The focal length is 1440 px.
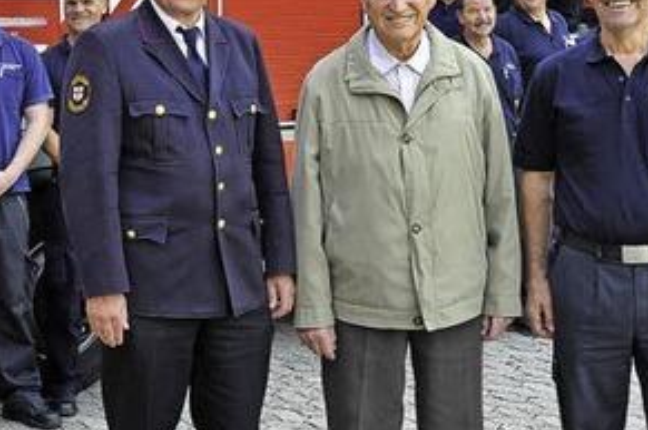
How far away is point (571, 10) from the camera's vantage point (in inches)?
322

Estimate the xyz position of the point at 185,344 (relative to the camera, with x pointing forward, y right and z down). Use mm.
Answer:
(3306, -316, 295)

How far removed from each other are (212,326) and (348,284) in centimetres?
33

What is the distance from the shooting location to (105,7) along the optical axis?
570 centimetres

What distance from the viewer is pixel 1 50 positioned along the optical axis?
539 centimetres

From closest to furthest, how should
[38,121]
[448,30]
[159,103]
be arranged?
[159,103], [38,121], [448,30]

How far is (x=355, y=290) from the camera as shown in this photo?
3.38 meters

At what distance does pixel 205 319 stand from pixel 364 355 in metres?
0.39

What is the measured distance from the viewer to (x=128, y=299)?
3.27 metres

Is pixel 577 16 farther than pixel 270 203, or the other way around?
pixel 577 16

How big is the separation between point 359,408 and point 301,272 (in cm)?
35

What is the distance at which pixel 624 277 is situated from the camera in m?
3.47

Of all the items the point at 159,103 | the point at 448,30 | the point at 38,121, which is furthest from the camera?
the point at 448,30

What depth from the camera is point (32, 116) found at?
18.0 feet

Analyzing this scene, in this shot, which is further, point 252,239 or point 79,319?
point 79,319

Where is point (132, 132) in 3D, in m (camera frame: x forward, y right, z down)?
(3.26, -0.44, -0.19)

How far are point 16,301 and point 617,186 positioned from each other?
2.78 meters

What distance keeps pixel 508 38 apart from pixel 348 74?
4.02m

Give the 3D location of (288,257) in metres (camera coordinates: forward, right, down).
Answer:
(3.43, -0.09, 0.10)

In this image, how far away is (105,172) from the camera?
126 inches

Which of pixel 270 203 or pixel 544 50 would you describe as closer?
pixel 270 203

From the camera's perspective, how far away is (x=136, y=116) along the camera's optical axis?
3248 mm

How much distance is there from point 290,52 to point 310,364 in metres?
1.43
